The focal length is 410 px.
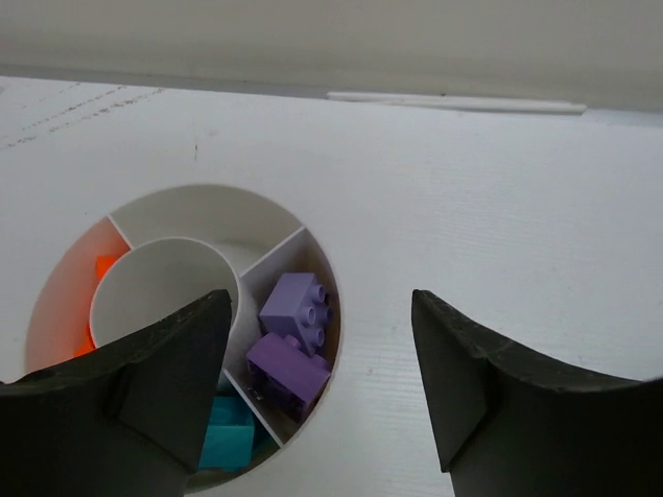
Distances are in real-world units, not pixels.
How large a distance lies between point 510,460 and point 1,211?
394 millimetres

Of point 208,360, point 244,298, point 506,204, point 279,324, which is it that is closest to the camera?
point 208,360

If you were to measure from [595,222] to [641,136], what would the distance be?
0.105 metres

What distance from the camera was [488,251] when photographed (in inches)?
12.06

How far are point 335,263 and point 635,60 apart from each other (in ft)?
0.999

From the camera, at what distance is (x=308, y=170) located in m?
0.336

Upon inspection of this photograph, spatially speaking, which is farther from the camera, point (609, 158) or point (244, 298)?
point (609, 158)

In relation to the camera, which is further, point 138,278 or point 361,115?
point 361,115

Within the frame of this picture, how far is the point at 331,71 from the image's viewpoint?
15.01 inches

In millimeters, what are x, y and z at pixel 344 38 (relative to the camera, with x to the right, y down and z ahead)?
(11, -178, 347)

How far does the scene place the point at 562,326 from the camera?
0.283 m

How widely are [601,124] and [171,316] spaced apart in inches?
15.45

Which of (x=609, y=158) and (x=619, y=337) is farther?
(x=609, y=158)

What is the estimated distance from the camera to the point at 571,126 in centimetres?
35.4

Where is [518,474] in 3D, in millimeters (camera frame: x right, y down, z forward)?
(32, 38, 68)

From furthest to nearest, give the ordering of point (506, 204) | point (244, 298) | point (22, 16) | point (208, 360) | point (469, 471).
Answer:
point (22, 16) > point (506, 204) > point (244, 298) > point (208, 360) > point (469, 471)

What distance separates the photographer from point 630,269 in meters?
0.300

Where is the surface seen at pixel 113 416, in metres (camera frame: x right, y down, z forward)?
(-0.040, 0.031, 0.074)

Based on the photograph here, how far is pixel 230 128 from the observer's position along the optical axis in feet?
1.162

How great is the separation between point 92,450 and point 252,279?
12.5 cm

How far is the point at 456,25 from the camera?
0.326 m

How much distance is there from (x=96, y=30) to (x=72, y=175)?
0.450ft

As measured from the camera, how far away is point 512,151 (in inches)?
13.53
